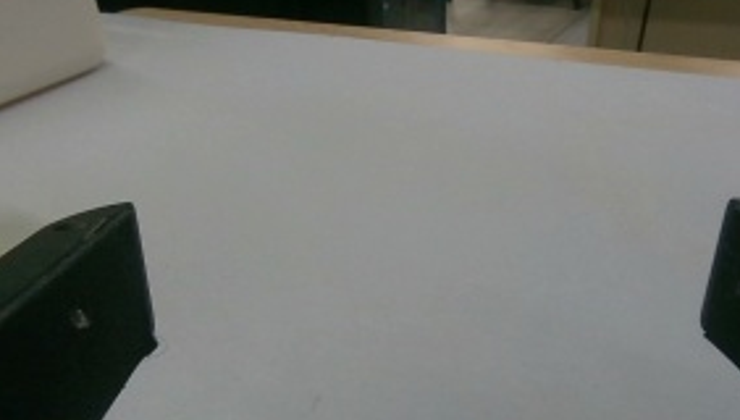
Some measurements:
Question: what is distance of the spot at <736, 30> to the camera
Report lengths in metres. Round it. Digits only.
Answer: 1.50

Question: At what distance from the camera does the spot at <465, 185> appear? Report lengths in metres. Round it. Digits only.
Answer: 0.27

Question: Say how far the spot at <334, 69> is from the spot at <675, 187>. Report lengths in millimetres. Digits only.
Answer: 271

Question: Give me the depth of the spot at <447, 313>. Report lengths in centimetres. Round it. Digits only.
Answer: 19

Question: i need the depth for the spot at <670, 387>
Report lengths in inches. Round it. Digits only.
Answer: 6

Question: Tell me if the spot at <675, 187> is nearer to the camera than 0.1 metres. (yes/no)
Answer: No.

